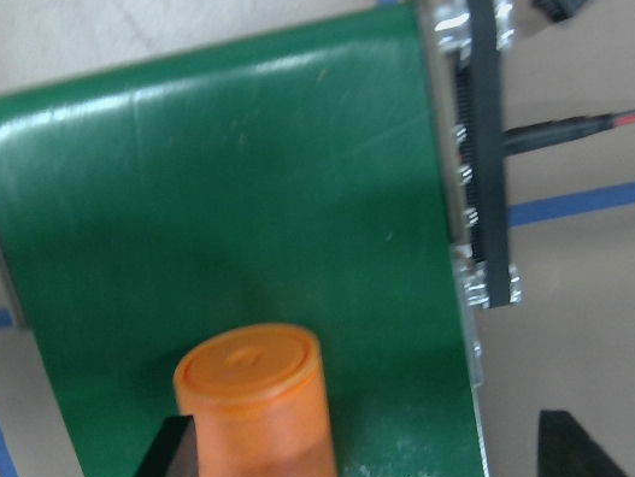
1. Report the depth value at the spot at pixel column 15, row 119.
7.1 in
2. Report the depth value at the spot at pixel column 413, row 28.
6.7 in
3. Report the depth value at the spot at pixel column 275, row 406.
6.5 in
4. Report the depth value at the spot at pixel column 604, row 116.
9.4 in
5. Report the depth value at the spot at pixel column 410, row 257.
7.4 in
6. Report the depth value at the spot at pixel column 40, row 413.
11.5 in
